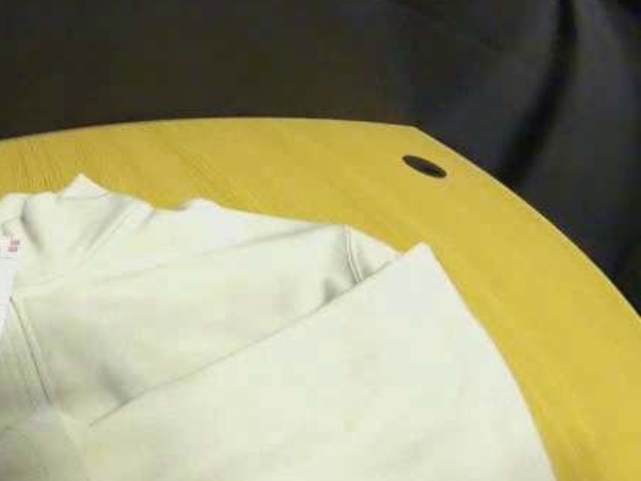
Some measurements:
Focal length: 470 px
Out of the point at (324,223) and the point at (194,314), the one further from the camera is the point at (324,223).
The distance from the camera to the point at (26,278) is 21.8 cm.
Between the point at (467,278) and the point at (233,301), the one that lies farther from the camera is the point at (467,278).
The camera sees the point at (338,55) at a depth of 52.6 cm.
